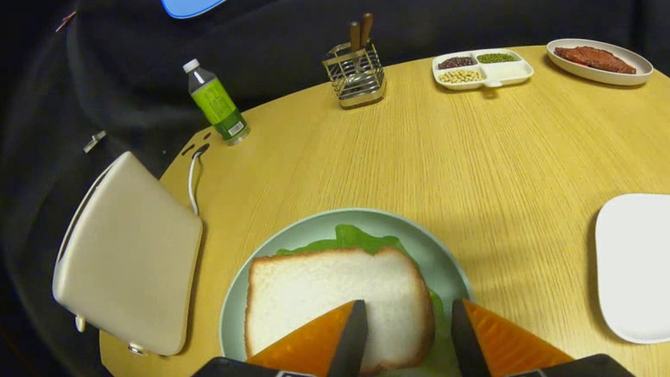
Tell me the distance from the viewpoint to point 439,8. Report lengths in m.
approximately 0.435 m

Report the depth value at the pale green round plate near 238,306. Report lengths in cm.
approximately 20.7 cm

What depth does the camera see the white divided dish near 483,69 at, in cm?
approximately 34.1 cm

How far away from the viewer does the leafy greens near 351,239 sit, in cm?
approximately 22.0 cm

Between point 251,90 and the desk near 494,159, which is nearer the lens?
the desk near 494,159

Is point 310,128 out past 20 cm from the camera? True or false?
true

